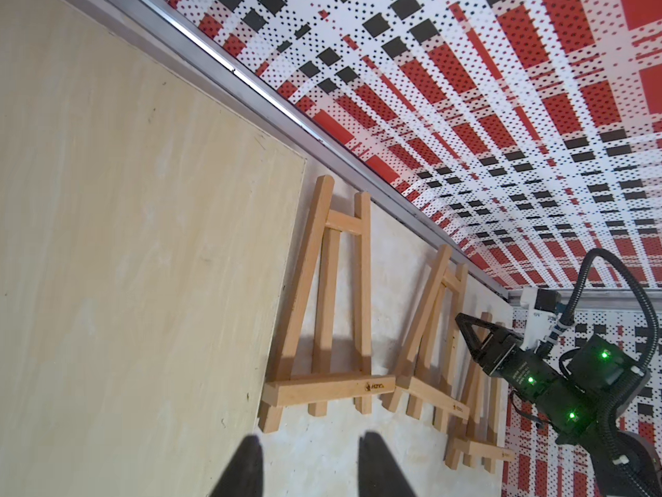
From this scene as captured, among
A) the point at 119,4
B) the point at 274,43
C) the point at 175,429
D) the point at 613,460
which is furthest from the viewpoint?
the point at 613,460

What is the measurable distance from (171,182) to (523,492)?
0.927 metres

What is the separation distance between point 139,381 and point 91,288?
83 millimetres

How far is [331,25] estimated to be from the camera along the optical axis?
1.163ft

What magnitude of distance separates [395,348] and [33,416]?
0.445 meters

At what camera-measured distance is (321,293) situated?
0.442m

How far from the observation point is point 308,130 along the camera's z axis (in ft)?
1.574

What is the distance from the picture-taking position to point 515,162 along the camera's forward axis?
19.56 inches

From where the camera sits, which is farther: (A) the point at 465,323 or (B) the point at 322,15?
(A) the point at 465,323

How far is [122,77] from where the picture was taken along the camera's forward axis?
11.36 inches

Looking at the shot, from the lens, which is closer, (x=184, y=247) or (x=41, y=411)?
(x=41, y=411)

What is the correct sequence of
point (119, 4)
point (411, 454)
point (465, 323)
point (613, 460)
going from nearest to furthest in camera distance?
point (119, 4), point (613, 460), point (411, 454), point (465, 323)

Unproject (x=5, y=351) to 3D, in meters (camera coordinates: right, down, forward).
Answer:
(-0.223, 0.066, 0.224)

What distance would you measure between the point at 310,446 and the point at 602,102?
46.9cm

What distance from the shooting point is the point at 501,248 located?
2.447ft

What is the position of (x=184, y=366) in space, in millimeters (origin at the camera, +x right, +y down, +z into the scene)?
(-134, 100, 307)

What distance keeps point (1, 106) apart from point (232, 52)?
24.2 centimetres

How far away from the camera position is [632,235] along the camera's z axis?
0.594 metres

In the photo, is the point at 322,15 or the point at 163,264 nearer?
the point at 163,264

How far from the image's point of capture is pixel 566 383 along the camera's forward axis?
19.15 inches

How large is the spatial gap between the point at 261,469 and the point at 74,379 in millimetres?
239

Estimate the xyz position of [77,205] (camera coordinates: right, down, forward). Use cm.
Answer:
(-19.7, -3.1, 25.9)

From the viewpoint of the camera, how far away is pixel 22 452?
231 mm
